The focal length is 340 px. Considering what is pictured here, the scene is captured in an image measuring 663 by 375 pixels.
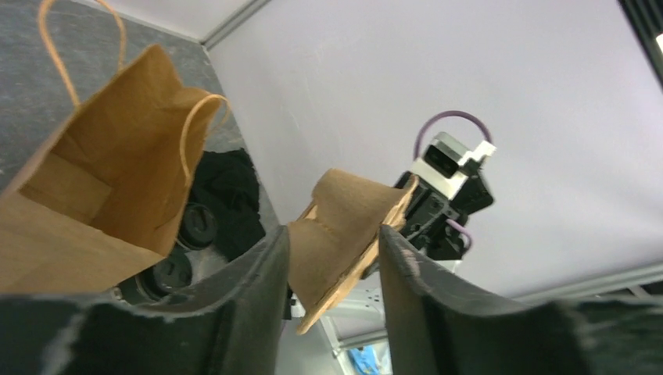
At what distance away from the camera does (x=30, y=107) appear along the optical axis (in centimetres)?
54.9

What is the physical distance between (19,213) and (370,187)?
0.908ft

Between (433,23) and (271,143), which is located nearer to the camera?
(433,23)

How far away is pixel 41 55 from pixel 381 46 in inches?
27.85

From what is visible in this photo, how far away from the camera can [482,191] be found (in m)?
0.432

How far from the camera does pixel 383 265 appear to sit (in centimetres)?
12.7

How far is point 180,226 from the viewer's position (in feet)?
1.874

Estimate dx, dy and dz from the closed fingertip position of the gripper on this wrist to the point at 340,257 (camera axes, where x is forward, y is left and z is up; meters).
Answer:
(0.008, -0.004, -0.013)

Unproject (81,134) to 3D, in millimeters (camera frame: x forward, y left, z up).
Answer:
(514, 392, 83)

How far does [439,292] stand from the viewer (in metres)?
0.075

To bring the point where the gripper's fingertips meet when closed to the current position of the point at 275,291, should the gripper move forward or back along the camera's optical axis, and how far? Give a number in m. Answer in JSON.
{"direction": "back", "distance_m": 0.038}

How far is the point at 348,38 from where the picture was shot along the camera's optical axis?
897mm

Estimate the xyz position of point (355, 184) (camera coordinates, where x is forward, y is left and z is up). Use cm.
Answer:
(16.9, -0.9, 0.2)

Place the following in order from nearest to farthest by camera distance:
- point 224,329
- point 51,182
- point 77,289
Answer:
1. point 224,329
2. point 77,289
3. point 51,182

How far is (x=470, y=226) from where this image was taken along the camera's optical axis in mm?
841

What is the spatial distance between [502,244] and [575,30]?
1.614 feet

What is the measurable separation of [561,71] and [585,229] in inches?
13.86

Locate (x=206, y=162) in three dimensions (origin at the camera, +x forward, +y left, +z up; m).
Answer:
(0.781, 0.303, 0.060)

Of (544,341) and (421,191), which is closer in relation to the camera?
(544,341)

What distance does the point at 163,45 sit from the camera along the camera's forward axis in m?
0.873

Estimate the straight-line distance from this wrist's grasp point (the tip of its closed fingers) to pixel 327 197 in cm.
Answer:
2.5

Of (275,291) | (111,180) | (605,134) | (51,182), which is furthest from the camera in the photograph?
(605,134)

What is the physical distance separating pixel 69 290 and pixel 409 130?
0.742 m

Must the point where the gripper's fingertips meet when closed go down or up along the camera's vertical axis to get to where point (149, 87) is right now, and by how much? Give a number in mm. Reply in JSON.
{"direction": "up", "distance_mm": 153}

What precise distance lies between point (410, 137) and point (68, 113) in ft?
2.368

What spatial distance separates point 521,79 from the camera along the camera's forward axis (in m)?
0.755

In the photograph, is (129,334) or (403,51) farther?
(403,51)
